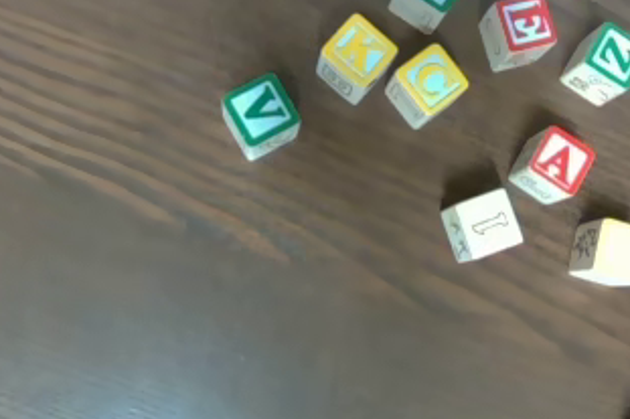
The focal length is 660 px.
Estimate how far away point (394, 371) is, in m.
0.36
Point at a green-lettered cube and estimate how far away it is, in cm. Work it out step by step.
Position in the image: (260, 112)
Opposite edges: (232, 130), (290, 101)
Apparent span = √((290 - 232)² + (130 - 101)²) = 65 px
Physical span ≈ 3.3 cm
Depth = focal length · physical span / apparent span = 660 · 3.3 / 65 = 33.5 cm
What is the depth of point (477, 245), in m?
0.34
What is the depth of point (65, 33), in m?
0.35
